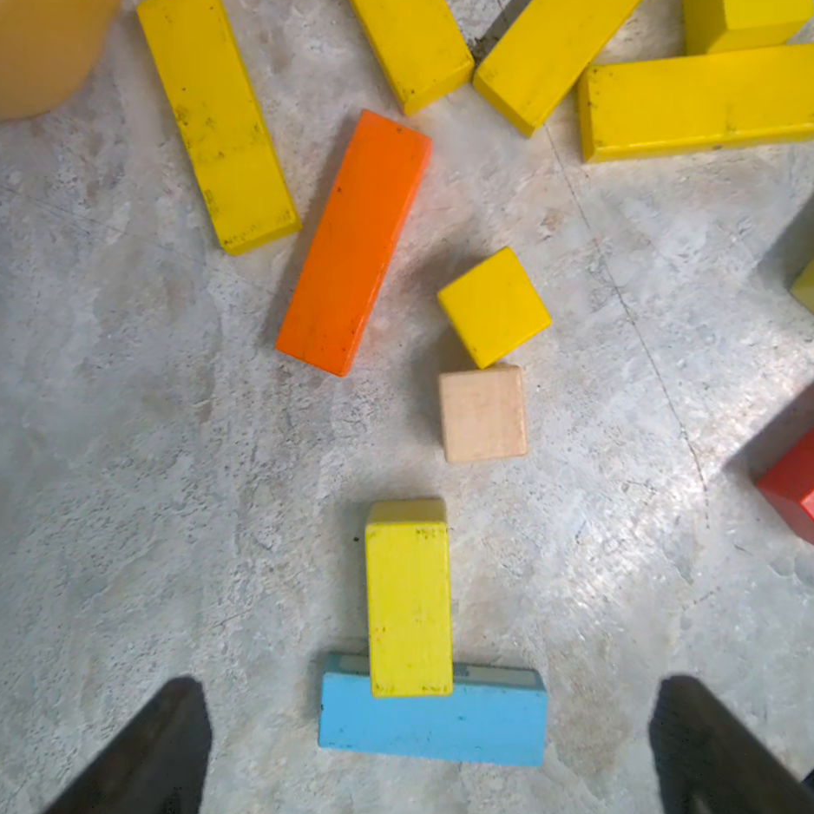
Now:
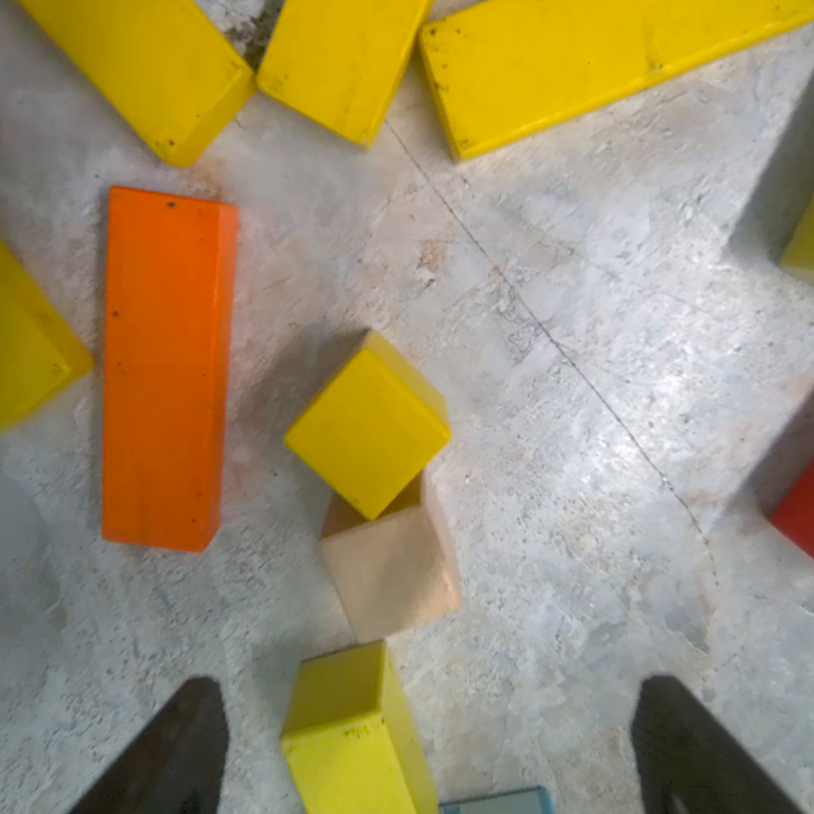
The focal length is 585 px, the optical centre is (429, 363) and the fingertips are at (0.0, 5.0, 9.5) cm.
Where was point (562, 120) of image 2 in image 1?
[662, 150]
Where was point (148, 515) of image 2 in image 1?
[313, 336]
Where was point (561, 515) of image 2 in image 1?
[601, 436]
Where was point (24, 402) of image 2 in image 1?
[254, 232]
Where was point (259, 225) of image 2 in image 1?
[441, 166]
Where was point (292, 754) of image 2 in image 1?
[372, 541]
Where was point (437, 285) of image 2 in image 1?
[551, 241]
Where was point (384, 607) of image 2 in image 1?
[473, 437]
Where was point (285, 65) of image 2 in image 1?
[497, 65]
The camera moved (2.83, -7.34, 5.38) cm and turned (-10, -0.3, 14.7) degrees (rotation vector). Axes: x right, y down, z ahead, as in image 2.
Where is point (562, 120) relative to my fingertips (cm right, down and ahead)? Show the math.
In image 1: (662, 150)
Lens distortion: small
With the camera's turn undone = (662, 150) rotated by (10, 0.3, -14.7) degrees = (606, -35)
Disparity in y = -35 − 120 = -155 px
Pixels from centre = -35 − 363 = -398 px
Depth = (focal length × move down − pixels from centre × move ahead) / disparity = (585 × (-7.34) − (-398) × 5.38) / (-155) = (-4293.9 − (-2141.24)) / (-155) = -2152.66 / (-155) = 13.9 cm
Right of the camera ≈ 3.2 cm
Down from the camera ≈ -5.4 cm
Offset = (right, down, depth) − fingertips = (3.2, -5.4, 13.9) − (0.0, 5.0, 9.5) = (3.2, -10.4, 4.4) cm
Would closing now pinch that exact spot? no
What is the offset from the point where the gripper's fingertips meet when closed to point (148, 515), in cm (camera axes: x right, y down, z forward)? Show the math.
In image 1: (313, 336)
Lens distortion: small
With the camera's turn undone = (313, 336) rotated by (10, 0.3, -14.7) degrees = (298, 264)
Disparity in y = 264 − 515 = -251 px
Pixels from centre = 264 − 363 = -99 px
Depth = (focal length × move down − pixels from centre × move ahead) / disparity = (585 × (-7.34) − (-99) × 5.38) / (-251) = (-4293.9 − (-532.62)) / (-251) = -3761.28 / (-251) = 15.0 cm
Right of the camera ≈ -7.2 cm
Down from the camera ≈ 3.6 cm
Offset = (right, down, depth) − fingertips = (-7.2, 3.6, 15.0) − (0.0, 5.0, 9.5) = (-7.2, -1.4, 5.5) cm
Would closing now pinch that exact spot? no
